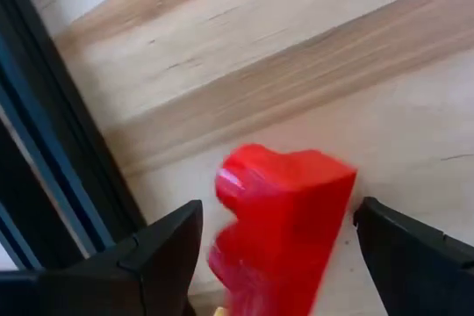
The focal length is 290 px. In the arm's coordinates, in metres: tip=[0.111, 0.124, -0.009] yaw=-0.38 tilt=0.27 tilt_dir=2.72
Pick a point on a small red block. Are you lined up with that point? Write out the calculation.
Small red block: pixel (276, 219)
Where the gripper would land: (279, 210)
Error right in the picture ≈ 0.004 m
Error up in the picture ≈ 0.010 m (measured parallel to the ground, though from here the point appears below the landing spot)
Picture right, in the arm's axes = (cos(yaw), sin(yaw)) = (cos(-0.38), sin(-0.38)) = (0.929, -0.371)
Picture up, in the arm's axes = (-sin(yaw), cos(yaw)) = (0.371, 0.929)
Move = error right × picture right + error up × picture up = 0.004 × (0.929, -0.371) + 0.010 × (0.371, 0.929) = (0.007, 0.008) m
Target = tip + move = (0.111, 0.124) + (0.007, 0.008) = (0.118, 0.132) m
Distance to move = √(0.007² + 0.008²) = 0.011 m
Lined up (within 0.02 m)? 0.011 < 0.02, so yes
